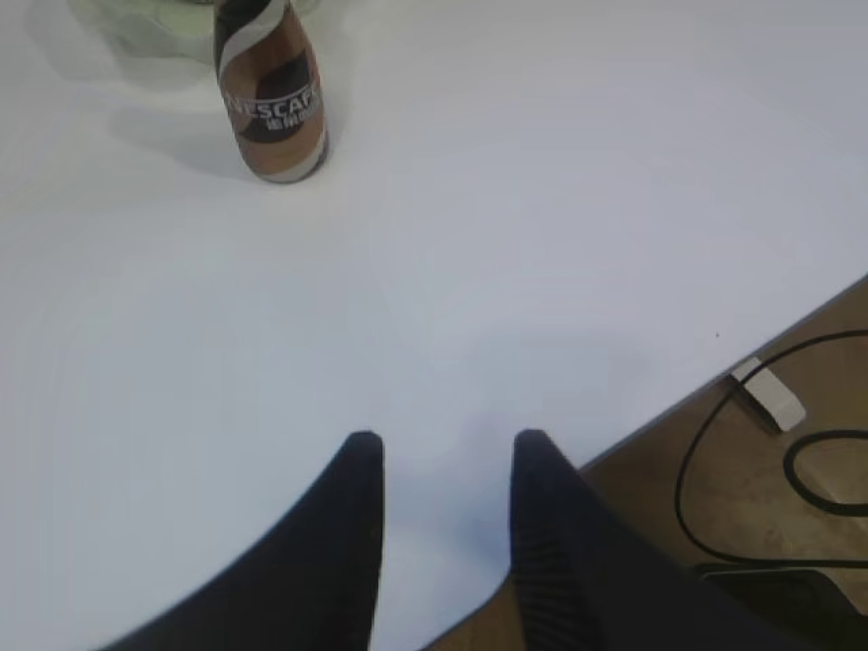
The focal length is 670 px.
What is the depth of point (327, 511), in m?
0.09
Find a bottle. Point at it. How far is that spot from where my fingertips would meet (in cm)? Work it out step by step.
Where the fingertips would meet: pixel (447, 478), depth ≈ 12.0 cm
Bottle: pixel (263, 53), depth ≈ 36.3 cm
Ahead = object depth - fingertip depth = 36.3 - 12.0 = 24.3 cm
Right of the fingertips ≈ -9.5 cm
Down from the fingertips ≈ -16.7 cm
Straight-line distance = √(ahead² + right² + down²) = √(24.3² + (-9.5)² + (-16.7)²) = 31.0 cm
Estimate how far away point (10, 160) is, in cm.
44.6
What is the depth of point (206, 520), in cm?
32.4
